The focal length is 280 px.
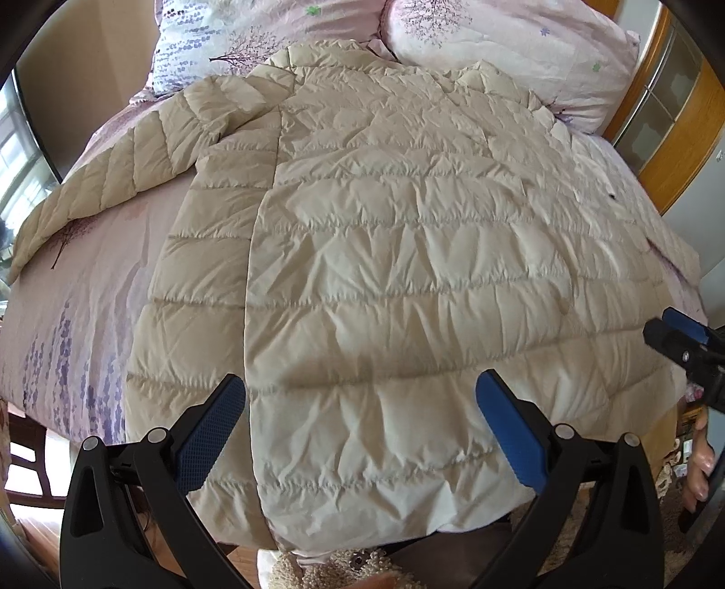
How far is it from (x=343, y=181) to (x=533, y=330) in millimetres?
161

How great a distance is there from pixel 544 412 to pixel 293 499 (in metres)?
0.14

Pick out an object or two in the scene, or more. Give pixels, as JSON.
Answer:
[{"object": "pink floral sheet", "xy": [81, 290]}]

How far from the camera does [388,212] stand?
0.578 feet

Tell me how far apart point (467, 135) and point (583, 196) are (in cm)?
15.5

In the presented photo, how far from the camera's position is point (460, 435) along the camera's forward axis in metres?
0.12

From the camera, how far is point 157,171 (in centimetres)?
19.8

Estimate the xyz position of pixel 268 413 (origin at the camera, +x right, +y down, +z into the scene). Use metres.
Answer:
(-0.046, 0.058, 0.122)

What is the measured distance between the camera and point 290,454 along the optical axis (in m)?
0.11

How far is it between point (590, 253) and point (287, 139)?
0.29 m

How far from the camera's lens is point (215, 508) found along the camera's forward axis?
0.10 m

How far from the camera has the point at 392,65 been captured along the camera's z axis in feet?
1.05

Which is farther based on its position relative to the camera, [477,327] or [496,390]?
[477,327]

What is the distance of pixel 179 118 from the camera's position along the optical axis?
215 mm

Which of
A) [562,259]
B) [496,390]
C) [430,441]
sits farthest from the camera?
[562,259]

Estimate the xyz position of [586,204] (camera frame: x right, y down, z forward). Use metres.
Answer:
(0.251, -0.103, 0.223)

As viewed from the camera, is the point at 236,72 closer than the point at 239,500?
No

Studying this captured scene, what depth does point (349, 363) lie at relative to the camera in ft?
0.44
